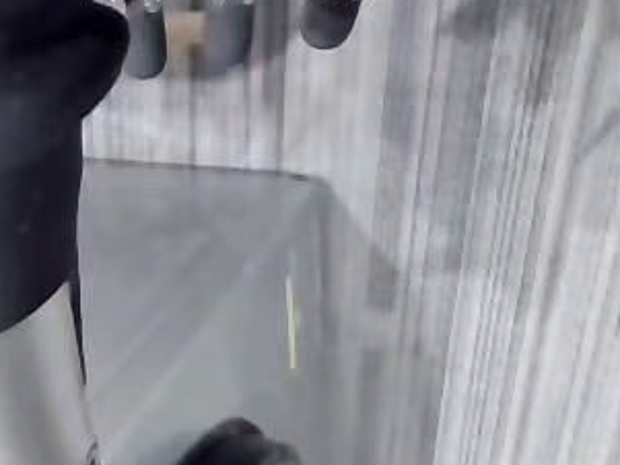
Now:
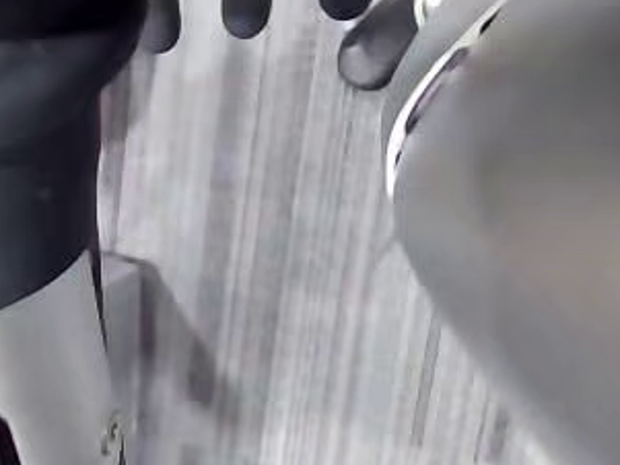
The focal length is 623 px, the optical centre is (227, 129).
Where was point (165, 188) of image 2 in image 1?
[335, 98]
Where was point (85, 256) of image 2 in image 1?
on the gripper
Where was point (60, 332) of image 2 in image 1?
on the gripper
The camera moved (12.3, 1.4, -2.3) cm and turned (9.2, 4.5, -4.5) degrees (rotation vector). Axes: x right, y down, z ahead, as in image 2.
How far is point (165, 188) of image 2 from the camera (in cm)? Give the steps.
Same point in image 1: (335, 98)
Lens distortion: small
With the camera's turn undone = (335, 98) rotated by (-9.2, -4.5, 4.5) degrees = (284, 205)
Shift in x = 284 - 165 = 119 px
Pixels from centre = 284 - 227 = 57 px
Depth = (focal length · move right - pixels from centre · move ahead) / shift = (623 · 12.3 - 57 · (-2.3)) / 119 = (7662.9 - (-131.1)) / 119 = 7794 / 119 = 65.5 cm
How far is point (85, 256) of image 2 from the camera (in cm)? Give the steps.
Same point in image 1: it moves with the camera, so can't triangulate
Depth ≈ 7.2 cm
